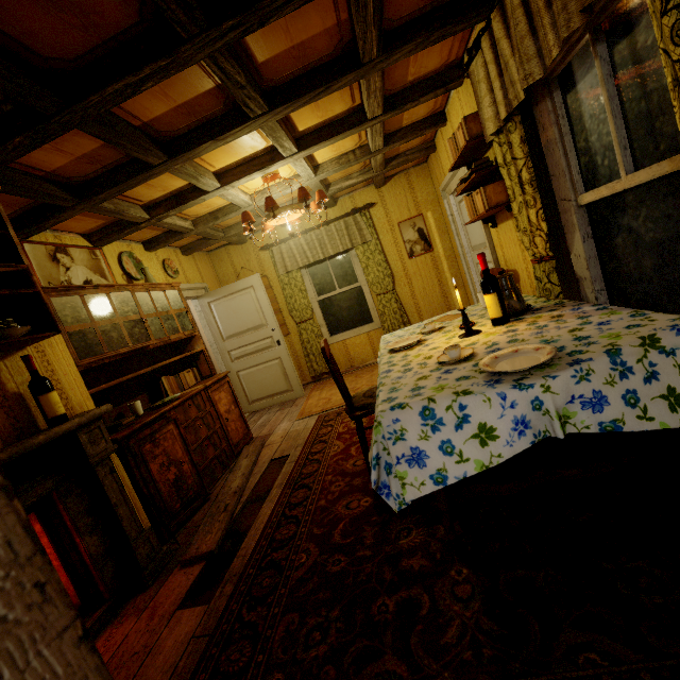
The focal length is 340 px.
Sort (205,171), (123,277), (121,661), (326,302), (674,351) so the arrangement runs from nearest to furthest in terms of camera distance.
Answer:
(674,351), (121,661), (205,171), (123,277), (326,302)

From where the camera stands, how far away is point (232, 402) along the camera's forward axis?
4289mm

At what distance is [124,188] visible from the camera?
2.79m

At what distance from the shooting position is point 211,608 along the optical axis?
6.26ft

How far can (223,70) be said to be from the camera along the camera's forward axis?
1.94 meters

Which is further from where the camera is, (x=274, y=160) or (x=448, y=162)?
(x=448, y=162)

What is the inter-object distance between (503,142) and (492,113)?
0.72 ft

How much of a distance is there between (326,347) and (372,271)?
138 inches

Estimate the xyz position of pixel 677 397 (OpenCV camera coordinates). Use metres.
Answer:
(1.18, 0.20, 1.19)

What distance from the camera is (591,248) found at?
208cm

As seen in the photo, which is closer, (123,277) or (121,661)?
(121,661)

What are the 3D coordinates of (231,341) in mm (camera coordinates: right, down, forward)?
(-1779, 26, 5555)

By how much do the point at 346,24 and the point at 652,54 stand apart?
5.31ft

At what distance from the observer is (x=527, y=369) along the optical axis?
4.44 feet

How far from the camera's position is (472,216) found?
3.26 meters

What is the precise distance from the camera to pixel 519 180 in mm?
2230

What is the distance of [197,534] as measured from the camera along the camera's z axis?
8.56ft

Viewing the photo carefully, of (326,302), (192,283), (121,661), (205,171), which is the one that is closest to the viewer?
(121,661)

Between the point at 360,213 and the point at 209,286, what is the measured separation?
2857 millimetres

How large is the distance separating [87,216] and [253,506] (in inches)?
124

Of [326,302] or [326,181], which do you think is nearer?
[326,181]

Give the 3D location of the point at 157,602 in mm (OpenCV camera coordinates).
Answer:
(-1126, 1625, 2102)

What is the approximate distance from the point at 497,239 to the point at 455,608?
319cm
